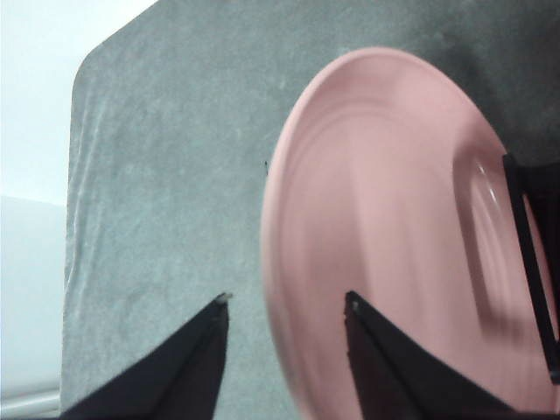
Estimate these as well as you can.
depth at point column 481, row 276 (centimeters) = 23.8
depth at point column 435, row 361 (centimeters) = 8.3
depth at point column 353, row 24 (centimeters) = 35.6
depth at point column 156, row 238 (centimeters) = 46.7
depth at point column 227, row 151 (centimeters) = 42.1
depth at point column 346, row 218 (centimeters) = 19.0
